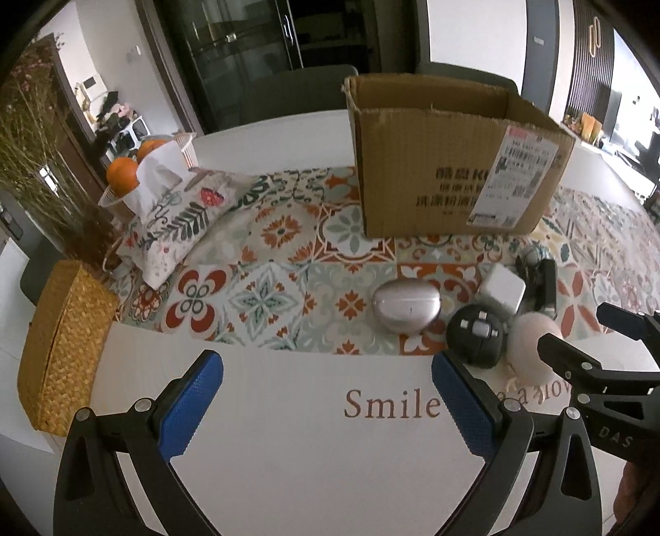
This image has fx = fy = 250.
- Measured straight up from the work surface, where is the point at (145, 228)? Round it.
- Its height is 0.07 meters.
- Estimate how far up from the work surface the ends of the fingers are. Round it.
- The tips are 0.10 meters up.
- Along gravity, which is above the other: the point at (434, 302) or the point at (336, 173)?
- It's the point at (434, 302).
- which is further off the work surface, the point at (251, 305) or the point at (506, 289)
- It's the point at (506, 289).
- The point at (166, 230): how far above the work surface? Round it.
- It's 0.06 meters up.
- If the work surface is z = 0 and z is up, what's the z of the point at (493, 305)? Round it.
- Its height is 0.02 meters.
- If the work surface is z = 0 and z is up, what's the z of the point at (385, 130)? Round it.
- Its height is 0.14 meters.
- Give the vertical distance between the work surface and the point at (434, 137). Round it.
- Its height is 0.13 meters.
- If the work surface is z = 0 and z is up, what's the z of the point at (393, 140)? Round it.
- It's 0.13 meters up.
